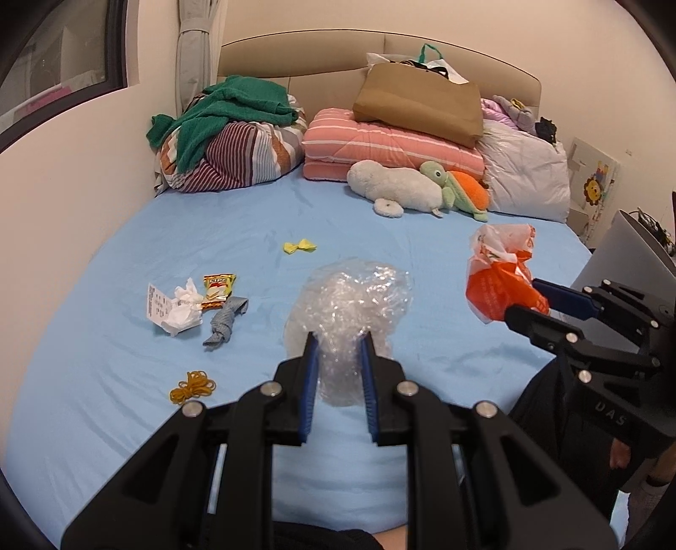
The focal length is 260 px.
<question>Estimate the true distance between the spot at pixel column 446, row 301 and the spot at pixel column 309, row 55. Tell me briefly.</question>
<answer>Looks like 123.2cm.</answer>
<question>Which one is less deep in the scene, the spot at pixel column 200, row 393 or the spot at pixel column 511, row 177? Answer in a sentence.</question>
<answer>It's the spot at pixel column 200, row 393.</answer>
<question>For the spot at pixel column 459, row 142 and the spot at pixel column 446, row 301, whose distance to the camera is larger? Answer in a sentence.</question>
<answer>The spot at pixel column 459, row 142 is farther.</answer>
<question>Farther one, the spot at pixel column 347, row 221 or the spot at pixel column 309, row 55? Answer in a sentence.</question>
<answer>That would be the spot at pixel column 309, row 55.</answer>
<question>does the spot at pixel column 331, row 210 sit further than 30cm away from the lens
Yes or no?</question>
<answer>Yes</answer>
